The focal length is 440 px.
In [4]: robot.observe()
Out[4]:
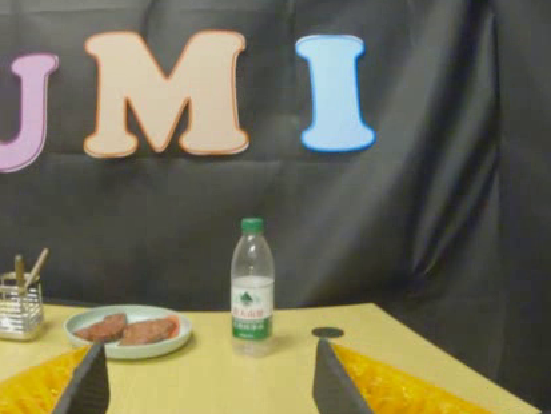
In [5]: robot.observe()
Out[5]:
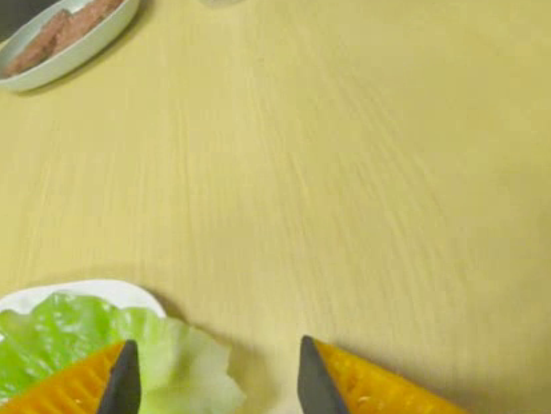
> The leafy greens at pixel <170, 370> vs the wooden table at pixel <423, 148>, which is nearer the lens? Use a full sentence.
Of the two, the leafy greens at pixel <170, 370> and the wooden table at pixel <423, 148>, the one nearest the camera is the leafy greens.
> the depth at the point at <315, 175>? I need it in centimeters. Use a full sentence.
The point at <315, 175> appears at a camera distance of 22.9 centimetres.
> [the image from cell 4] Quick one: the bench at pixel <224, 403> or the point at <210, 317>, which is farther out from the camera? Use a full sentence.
For the point at <210, 317> versus the bench at pixel <224, 403>, the deeper object is the point at <210, 317>.
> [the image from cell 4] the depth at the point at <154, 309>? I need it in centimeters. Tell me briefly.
The camera depth at the point at <154, 309> is 76.2 centimetres.
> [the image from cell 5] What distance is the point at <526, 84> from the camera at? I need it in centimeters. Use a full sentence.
The camera sees the point at <526, 84> at a depth of 22.1 centimetres.
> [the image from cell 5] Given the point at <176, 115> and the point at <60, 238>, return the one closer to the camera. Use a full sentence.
Of the two, the point at <176, 115> and the point at <60, 238>, the one nearest the camera is the point at <60, 238>.
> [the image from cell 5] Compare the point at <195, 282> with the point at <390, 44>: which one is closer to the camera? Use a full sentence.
Measured from the camera, the closer of the point at <195, 282> and the point at <390, 44> is the point at <195, 282>.
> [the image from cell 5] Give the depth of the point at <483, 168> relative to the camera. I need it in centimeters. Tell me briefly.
The camera depth at the point at <483, 168> is 20.0 centimetres.
